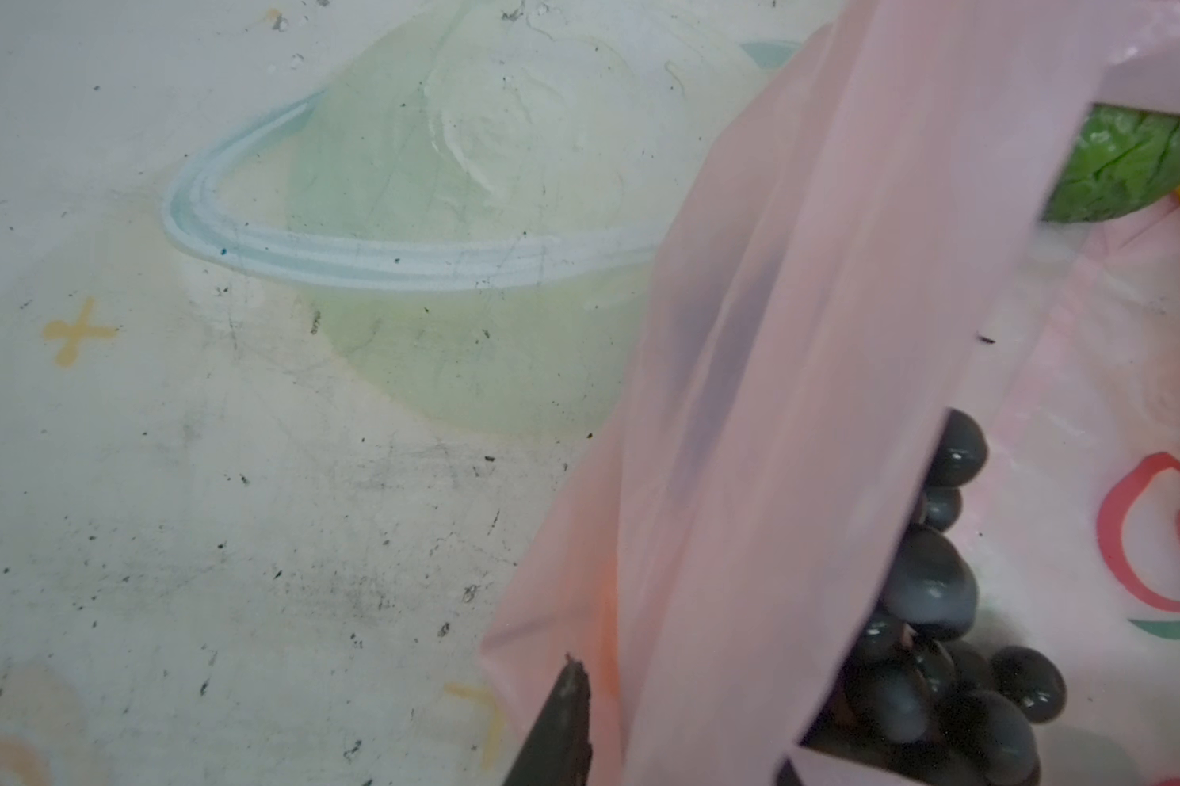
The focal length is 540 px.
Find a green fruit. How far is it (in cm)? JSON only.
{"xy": [1139, 153], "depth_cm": 16.3}
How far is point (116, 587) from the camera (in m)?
0.160
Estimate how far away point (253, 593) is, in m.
0.160
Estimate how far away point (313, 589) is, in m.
0.161
